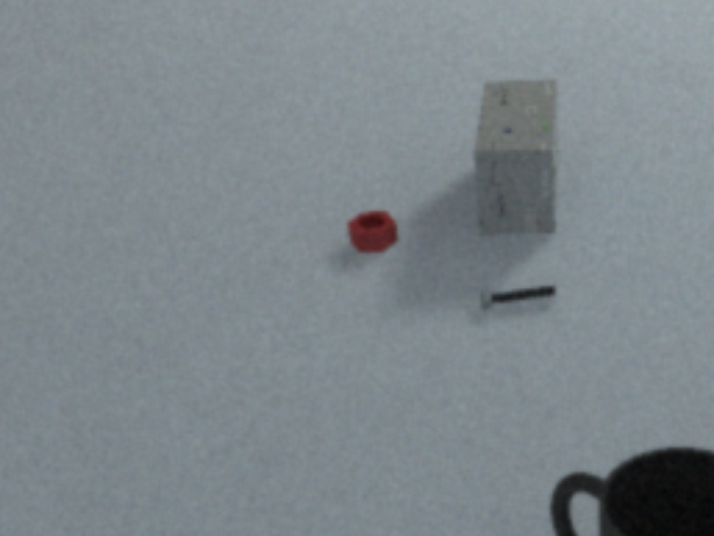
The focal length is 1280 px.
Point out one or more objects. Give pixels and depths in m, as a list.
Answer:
- box (518,156): 0.927 m

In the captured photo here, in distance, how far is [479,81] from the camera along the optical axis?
3.961ft

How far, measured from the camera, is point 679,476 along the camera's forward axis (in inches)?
23.35

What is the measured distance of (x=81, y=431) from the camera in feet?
2.657

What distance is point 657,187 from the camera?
997 millimetres

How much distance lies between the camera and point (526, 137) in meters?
0.941

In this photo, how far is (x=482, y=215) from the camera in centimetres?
95.6
